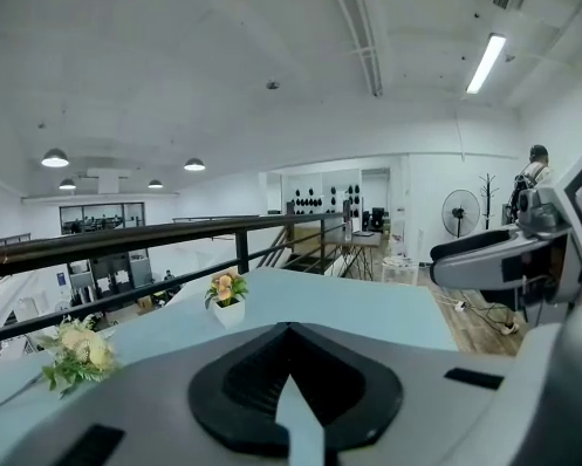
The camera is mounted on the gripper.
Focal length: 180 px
What's the depth of pixel (x=394, y=151) in this frame?
1. 1.49 meters
2. 5.33 meters
3. 2.82 meters
=> 3
What's the depth of pixel (x=228, y=223) in this frame?
1. 3.65 meters
2. 0.84 meters
3. 1.75 meters
=> 2
What's the depth of pixel (x=217, y=141) in this frame?
1. 4.46 meters
2. 6.84 meters
=> 1
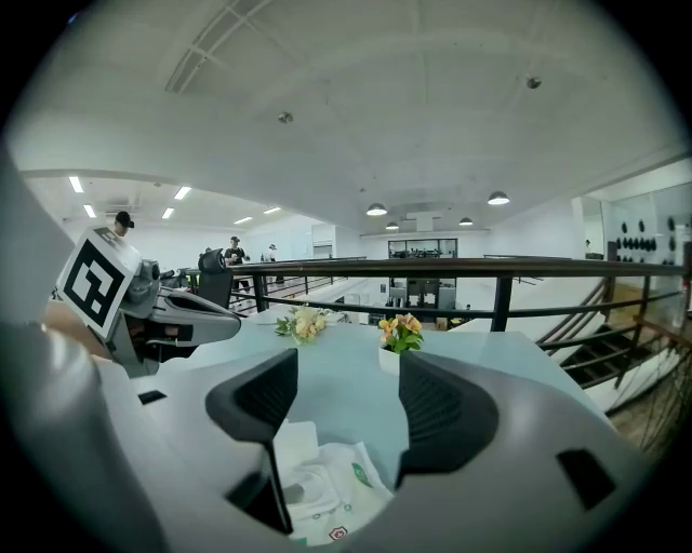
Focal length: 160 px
What's the depth of pixel (x=358, y=416) in this frame?
1. 0.07 meters
2. 0.24 meters
3. 0.13 meters
=> 2
What's the depth of pixel (x=380, y=206) in this frame?
1. 3.83 meters
2. 5.44 meters
=> 1
What's the depth of pixel (x=478, y=172) in this frame?
1. 5.25 meters
2. 1.91 meters
3. 3.17 meters
4. 8.72 meters
=> 3
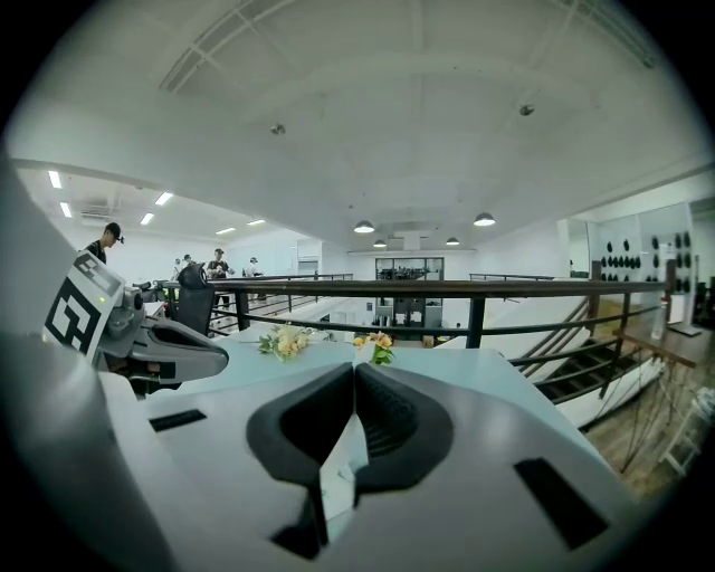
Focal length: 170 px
What's the depth of pixel (x=304, y=253) in this frame?
1. 12.35 meters
2. 5.66 meters
=> 2
What's the depth of pixel (x=430, y=135) in this frame?
1. 2.20 meters
2. 4.61 meters
=> 1
What's the depth of pixel (x=299, y=179) in this frame?
1. 3.33 meters
2. 7.19 meters
3. 1.54 meters
=> 1
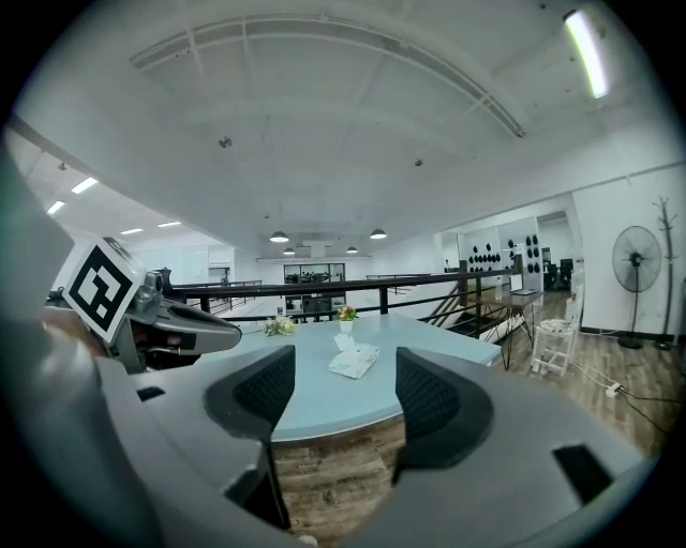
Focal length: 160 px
What's the depth of pixel (x=205, y=201) in this frame?
1. 2.65 meters
2. 4.77 meters
=> 1
What's the depth of pixel (x=455, y=223) in this frame?
1. 6.38 meters
2. 1.66 meters
3. 3.26 meters
=> 3
What's the depth of pixel (x=280, y=185) in this frame?
1. 3.52 meters
2. 8.88 meters
3. 5.59 meters
4. 14.10 meters
=> 1
